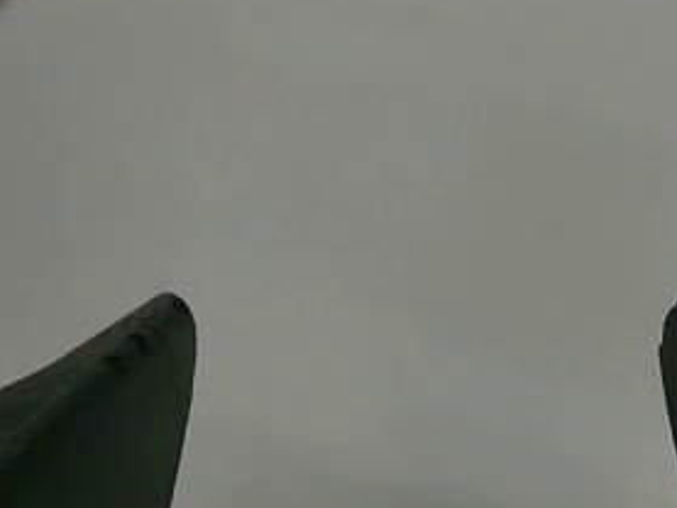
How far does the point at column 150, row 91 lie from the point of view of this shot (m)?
0.464 m.

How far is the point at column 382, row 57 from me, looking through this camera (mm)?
420 mm.

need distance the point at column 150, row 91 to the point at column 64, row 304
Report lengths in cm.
10.6 cm.

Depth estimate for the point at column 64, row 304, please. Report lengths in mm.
441 mm.

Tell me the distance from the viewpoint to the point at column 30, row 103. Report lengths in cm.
49.0 cm.

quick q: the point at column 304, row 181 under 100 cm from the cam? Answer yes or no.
Yes.

